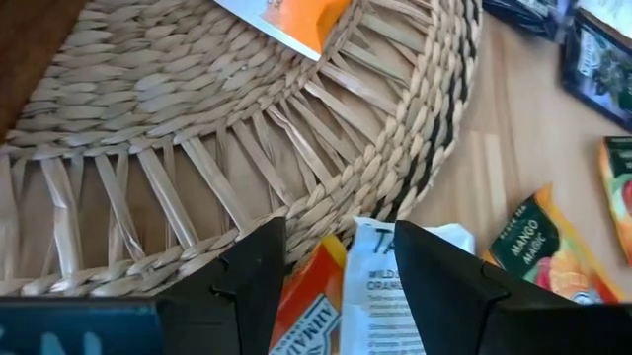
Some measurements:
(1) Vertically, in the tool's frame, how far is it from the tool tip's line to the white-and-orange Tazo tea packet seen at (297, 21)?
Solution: up: 7.1 centimetres
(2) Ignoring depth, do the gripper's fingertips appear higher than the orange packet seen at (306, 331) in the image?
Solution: yes
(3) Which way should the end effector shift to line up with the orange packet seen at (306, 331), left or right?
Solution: left
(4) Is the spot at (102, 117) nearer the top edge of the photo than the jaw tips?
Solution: yes
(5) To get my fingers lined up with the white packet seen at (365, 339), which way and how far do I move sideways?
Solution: right: 0.6 centimetres
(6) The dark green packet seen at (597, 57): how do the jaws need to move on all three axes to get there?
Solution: right: 16.9 centimetres; up: 6.0 centimetres; forward: 12.2 centimetres
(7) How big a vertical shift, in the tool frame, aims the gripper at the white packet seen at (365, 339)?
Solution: down: 3.2 centimetres
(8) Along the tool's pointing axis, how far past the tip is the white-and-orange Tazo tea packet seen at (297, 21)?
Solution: 4.2 centimetres
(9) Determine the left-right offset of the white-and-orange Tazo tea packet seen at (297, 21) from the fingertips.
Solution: left: 1.8 centimetres
